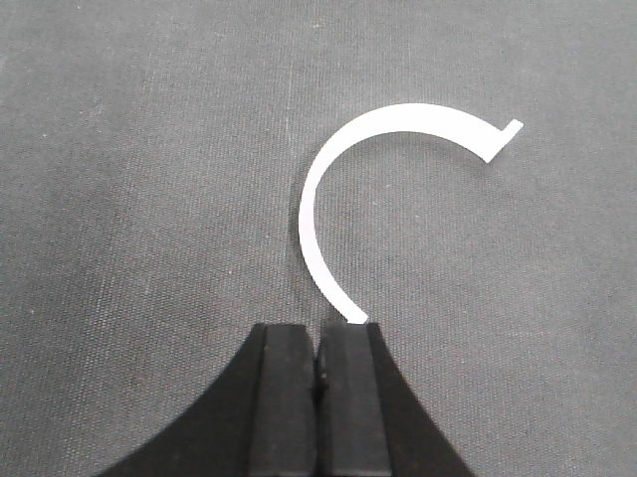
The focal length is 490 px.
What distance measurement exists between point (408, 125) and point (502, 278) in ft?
0.391

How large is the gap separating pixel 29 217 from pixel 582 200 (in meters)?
0.364

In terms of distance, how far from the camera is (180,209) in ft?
1.014

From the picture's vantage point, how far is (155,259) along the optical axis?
0.297 metres

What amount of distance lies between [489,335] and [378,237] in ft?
0.296

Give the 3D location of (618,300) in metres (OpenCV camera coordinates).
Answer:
(0.203, 0.056, 0.323)

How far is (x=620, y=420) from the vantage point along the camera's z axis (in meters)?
0.296

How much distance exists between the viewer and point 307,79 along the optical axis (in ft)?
1.154

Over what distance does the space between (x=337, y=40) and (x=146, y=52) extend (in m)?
0.137

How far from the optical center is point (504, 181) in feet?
1.124

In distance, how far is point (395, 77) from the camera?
361mm

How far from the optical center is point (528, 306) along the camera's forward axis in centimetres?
31.4

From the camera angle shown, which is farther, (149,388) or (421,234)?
(421,234)

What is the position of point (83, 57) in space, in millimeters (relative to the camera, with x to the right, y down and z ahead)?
(-153, -109, 338)

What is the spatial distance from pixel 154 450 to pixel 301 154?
0.272 m

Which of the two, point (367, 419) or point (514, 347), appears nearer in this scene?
point (367, 419)

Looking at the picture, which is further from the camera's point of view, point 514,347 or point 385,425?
point 514,347

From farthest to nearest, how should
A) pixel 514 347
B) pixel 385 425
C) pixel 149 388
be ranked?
pixel 514 347 → pixel 149 388 → pixel 385 425

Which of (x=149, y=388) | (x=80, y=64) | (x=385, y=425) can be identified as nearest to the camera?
(x=385, y=425)

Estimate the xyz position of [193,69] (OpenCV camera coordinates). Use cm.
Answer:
(-8.0, -10.3, 34.4)

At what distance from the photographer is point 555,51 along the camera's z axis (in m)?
0.387

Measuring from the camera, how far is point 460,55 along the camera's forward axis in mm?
375
